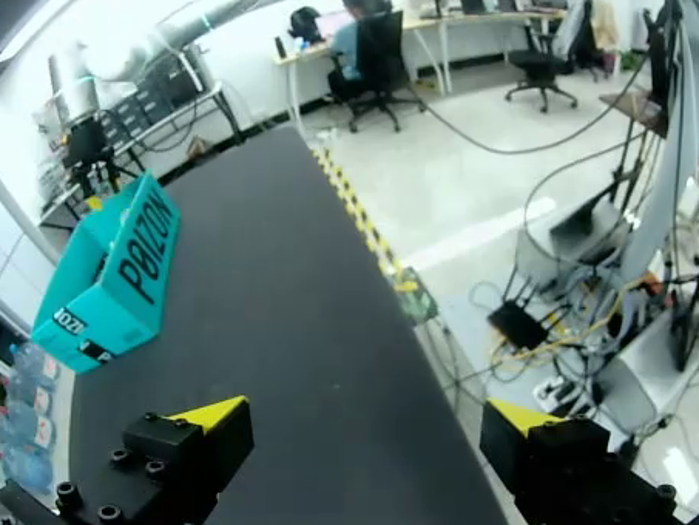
**Question:** between the surface at column 145, row 334 and the surface at column 264, row 437 which is further from camera
**Answer:** The surface at column 145, row 334.

**Question:** I'd like the distance from the camera to the shoebox at column 116, row 275. (in m)
**Answer:** Approximately 0.45 meters.

**Question:** Identify whichever of the surface at column 287, row 201 and the surface at column 321, row 147 lies farther from the camera.
**Answer:** The surface at column 321, row 147.

